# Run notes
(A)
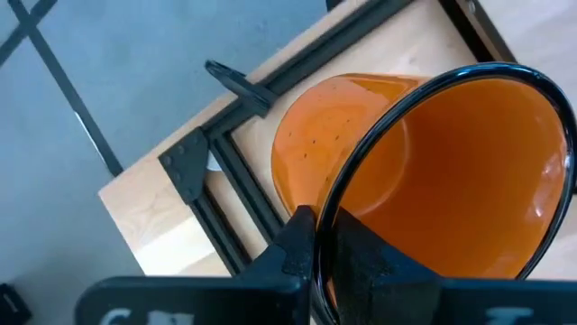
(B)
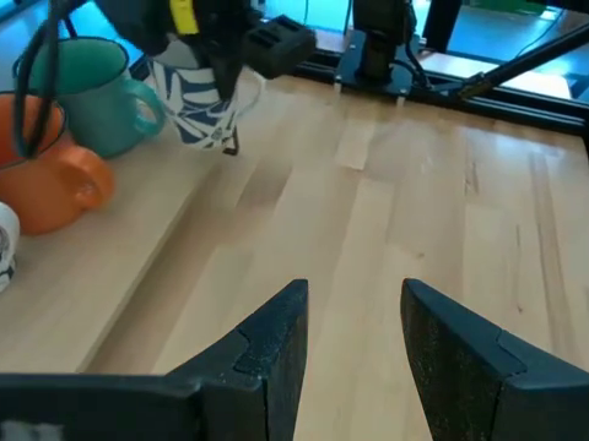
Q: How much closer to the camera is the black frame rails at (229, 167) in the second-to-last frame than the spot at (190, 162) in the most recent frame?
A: 0.19 meters.
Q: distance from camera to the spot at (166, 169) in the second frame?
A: About 0.47 meters.
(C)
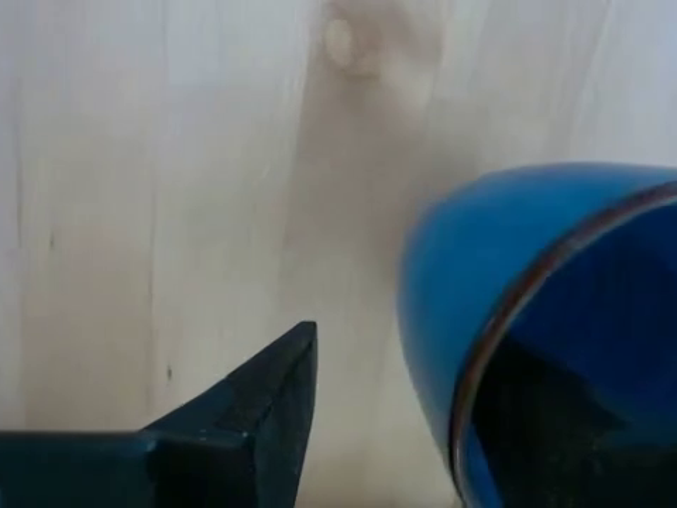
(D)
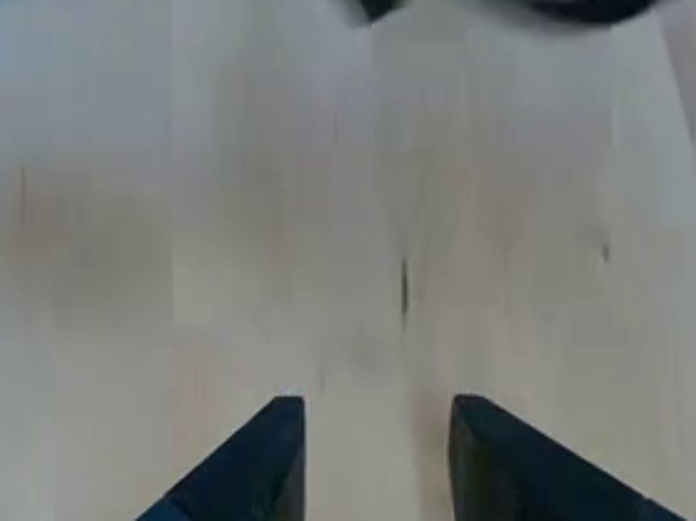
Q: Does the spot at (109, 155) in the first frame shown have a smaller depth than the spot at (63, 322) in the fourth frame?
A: No.
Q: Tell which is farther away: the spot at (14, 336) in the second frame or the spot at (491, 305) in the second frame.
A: The spot at (491, 305) in the second frame.
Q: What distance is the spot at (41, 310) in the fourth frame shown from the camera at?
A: About 0.33 meters.
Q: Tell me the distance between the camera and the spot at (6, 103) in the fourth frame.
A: About 0.36 meters.
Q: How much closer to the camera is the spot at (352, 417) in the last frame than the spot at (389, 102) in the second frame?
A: 0.33 meters.
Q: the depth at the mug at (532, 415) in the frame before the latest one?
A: About 0.07 meters.
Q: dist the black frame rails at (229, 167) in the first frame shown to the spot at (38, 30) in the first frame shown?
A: About 1.59 meters.
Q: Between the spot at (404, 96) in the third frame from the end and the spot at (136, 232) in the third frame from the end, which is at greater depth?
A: The spot at (404, 96) in the third frame from the end.
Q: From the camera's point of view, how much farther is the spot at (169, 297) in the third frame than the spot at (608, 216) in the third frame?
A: About 0.10 meters.
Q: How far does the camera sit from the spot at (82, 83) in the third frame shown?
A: About 0.15 meters.
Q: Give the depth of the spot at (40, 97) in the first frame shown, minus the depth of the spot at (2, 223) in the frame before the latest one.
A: 1.17 meters.
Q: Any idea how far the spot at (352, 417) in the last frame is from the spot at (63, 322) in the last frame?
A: About 0.13 meters.
